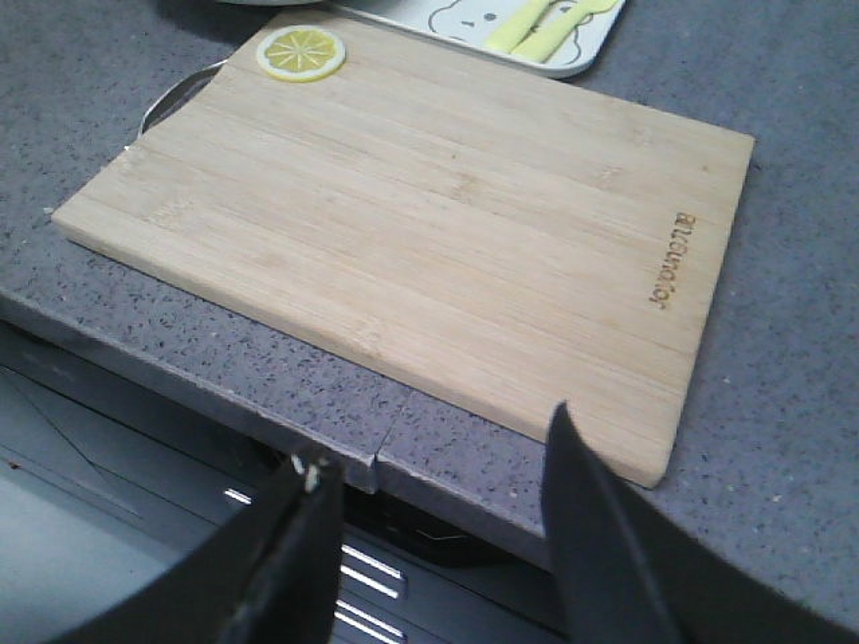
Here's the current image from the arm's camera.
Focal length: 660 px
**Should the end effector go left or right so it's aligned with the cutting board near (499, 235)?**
right

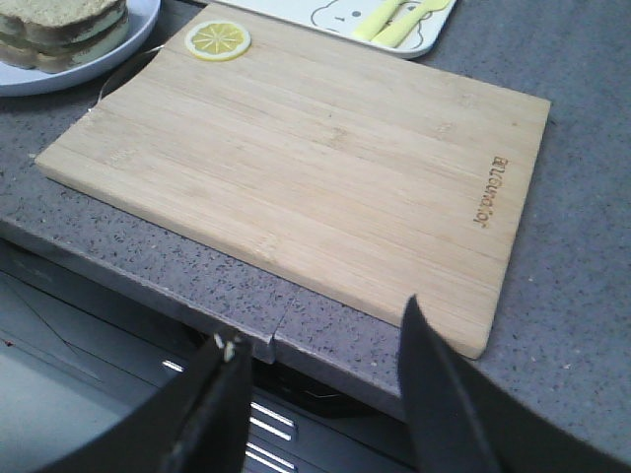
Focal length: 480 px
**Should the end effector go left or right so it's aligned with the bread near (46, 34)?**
left

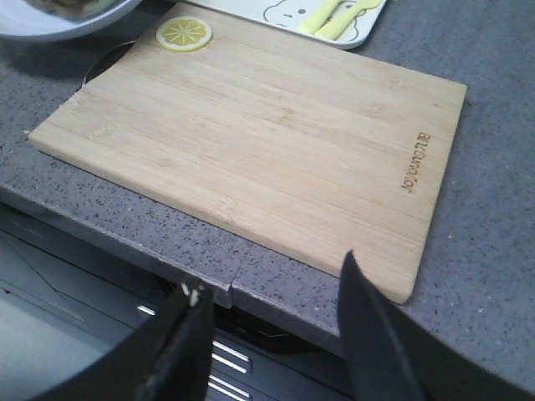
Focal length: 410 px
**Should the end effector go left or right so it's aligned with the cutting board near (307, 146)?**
right

